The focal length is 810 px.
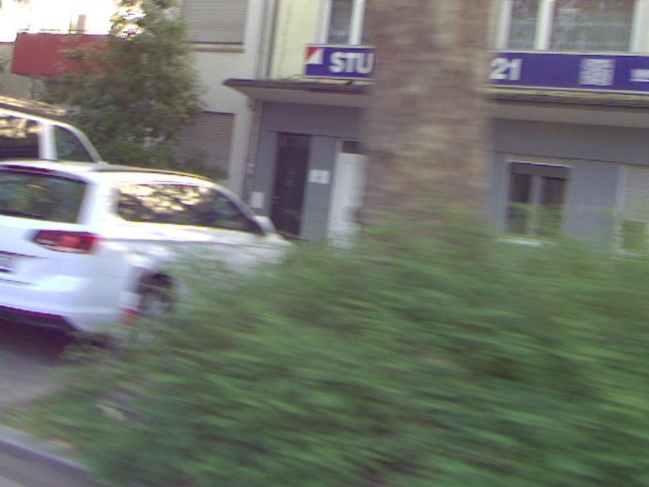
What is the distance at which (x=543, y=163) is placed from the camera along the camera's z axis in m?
16.0

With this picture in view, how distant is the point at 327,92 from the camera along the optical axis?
624 inches

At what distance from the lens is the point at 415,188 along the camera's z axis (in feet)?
18.5

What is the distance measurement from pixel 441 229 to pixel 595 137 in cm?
1131

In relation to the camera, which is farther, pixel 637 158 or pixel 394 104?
pixel 637 158

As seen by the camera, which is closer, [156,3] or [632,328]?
[632,328]

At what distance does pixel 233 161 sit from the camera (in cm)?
1850

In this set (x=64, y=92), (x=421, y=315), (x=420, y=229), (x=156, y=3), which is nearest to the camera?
(x=421, y=315)

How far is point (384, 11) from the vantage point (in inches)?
225

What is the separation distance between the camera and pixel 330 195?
17.5m

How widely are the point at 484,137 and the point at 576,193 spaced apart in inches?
410

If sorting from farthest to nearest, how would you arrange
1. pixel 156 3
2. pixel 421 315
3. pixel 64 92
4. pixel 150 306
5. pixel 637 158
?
pixel 64 92
pixel 156 3
pixel 637 158
pixel 150 306
pixel 421 315

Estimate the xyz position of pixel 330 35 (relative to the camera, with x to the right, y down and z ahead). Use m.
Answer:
(0.11, -4.46, 18.06)

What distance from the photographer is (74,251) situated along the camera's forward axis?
18.2 feet

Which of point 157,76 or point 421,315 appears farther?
point 157,76

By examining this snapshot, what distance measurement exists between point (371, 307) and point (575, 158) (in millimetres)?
12434

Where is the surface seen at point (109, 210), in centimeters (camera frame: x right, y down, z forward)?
(-160, -23, 592)

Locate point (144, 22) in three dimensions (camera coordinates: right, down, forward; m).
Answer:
(-3.71, -4.39, 16.21)

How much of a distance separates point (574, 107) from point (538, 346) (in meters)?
10.9

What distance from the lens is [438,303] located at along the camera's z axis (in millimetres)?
4165

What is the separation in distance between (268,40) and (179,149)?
3.31m

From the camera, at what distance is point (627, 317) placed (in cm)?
451

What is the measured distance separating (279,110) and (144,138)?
11.0 ft
